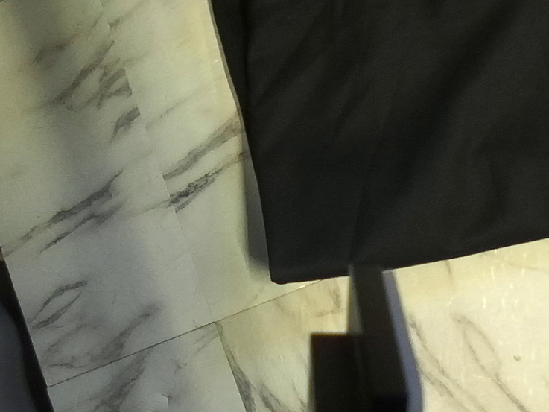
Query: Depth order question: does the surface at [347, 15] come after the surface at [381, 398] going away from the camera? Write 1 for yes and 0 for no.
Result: 1
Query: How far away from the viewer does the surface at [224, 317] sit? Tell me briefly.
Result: The camera is separated from the surface at [224, 317] by 60.0cm.
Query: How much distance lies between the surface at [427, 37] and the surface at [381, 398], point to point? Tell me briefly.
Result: The vector from the surface at [427, 37] to the surface at [381, 398] has a length of 49.1cm.
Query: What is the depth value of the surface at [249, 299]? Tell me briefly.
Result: The depth of the surface at [249, 299] is 59.6cm.
